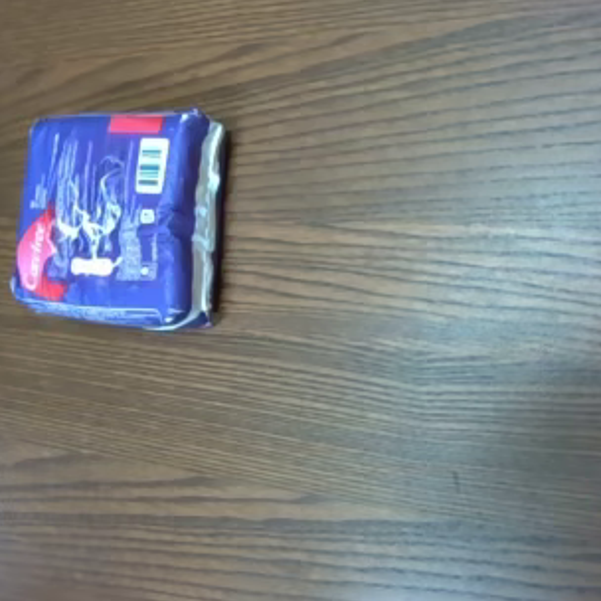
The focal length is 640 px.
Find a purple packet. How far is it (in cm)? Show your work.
Pixel: (123, 182)
Opposite edges: (109, 323), (126, 115)
Size in pixels = √((126 - 109)² + (323 - 115)²) = 209 px
Actual size ≈ 12.7 cm
Distance = focal length × actual size / size in pixels = 640 × 12.7 / 209 = 38.9 cm
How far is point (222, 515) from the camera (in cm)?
40.4
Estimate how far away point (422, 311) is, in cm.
37.0
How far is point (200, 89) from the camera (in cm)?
44.1
